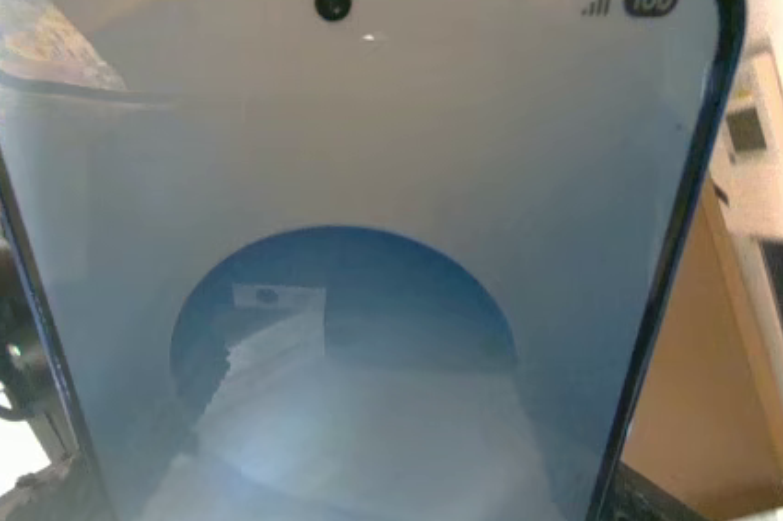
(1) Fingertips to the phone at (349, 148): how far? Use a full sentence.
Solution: The distance from the fingertips to the phone at (349, 148) is 0.06 m.
